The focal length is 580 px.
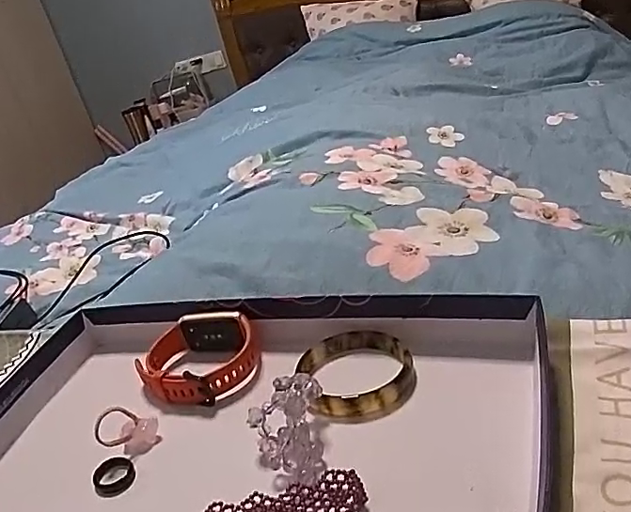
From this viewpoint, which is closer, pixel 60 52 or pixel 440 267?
pixel 440 267

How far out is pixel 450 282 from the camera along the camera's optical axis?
502 millimetres

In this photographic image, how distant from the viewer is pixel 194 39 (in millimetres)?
2521

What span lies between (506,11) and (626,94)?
2.479ft

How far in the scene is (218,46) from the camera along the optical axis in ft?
8.19

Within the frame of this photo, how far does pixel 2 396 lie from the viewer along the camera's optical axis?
1.001ft

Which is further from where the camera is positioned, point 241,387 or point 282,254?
point 282,254

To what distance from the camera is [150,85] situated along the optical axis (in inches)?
106.26

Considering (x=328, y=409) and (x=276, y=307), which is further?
(x=276, y=307)

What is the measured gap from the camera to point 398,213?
61.8 cm

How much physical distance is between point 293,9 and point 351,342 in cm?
214.7

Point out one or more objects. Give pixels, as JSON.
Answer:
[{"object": "tray", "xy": [539, 471]}]

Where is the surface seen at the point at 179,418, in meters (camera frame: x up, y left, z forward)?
(-0.087, 0.073, 0.295)

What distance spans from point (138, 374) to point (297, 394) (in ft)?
0.39

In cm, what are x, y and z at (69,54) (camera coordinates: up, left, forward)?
(113.7, 120.7, 274.7)

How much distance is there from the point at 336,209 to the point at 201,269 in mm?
160

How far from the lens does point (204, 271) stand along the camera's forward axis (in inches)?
23.42

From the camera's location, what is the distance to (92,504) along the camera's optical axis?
24.5 centimetres
